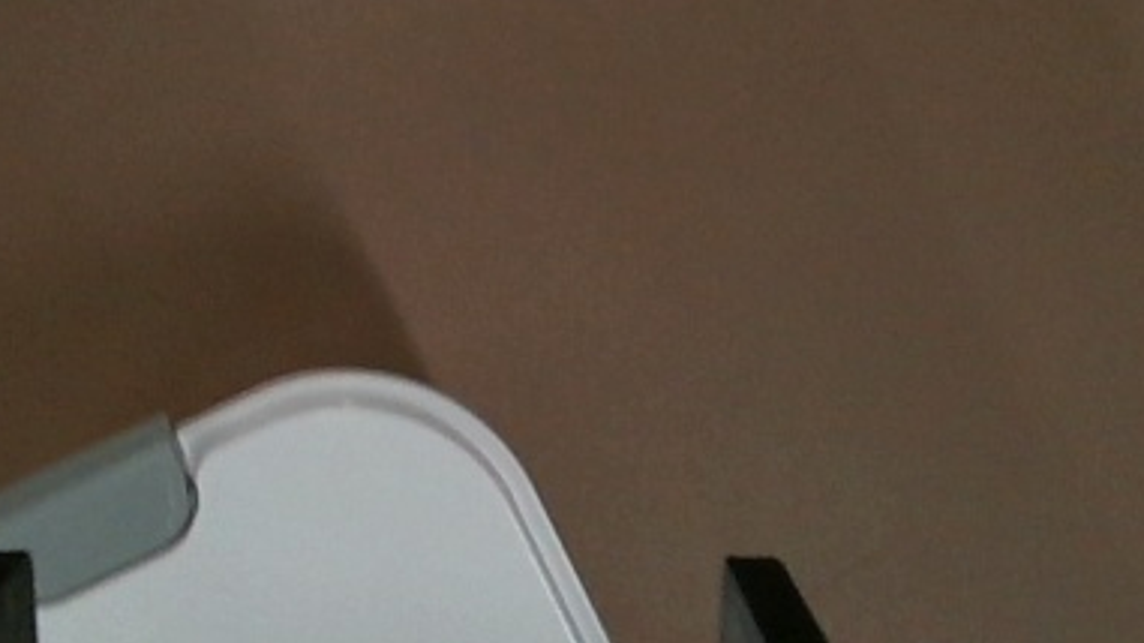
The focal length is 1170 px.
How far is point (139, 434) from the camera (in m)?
0.339
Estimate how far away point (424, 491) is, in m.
0.336
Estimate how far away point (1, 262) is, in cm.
47.8
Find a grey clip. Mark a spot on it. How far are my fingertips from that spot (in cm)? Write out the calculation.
Where the fingertips would meet: pixel (377, 618), depth ≈ 16.4 cm
Grey clip: pixel (112, 509), depth ≈ 32.7 cm
Ahead = object depth - fingertip depth = 32.7 - 16.4 = 16.3 cm
Right of the fingertips ≈ -8.5 cm
Down from the fingertips ≈ 3.1 cm
Distance = √(ahead² + right² + down²) = √(16.3² + (-8.5)² + 3.1²) = 18.6 cm
